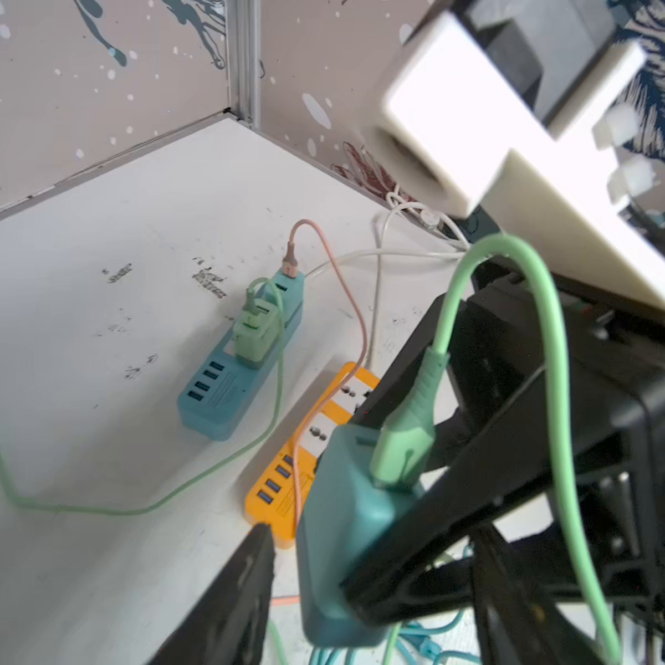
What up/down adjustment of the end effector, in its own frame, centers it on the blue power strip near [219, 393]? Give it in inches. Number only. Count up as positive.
-4.3
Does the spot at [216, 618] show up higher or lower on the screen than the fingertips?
lower
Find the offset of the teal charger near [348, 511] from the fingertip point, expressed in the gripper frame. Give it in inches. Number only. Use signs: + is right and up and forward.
-0.2, +0.1, +0.2
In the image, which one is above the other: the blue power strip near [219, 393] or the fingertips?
the blue power strip near [219, 393]
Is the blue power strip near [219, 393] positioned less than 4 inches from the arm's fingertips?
no
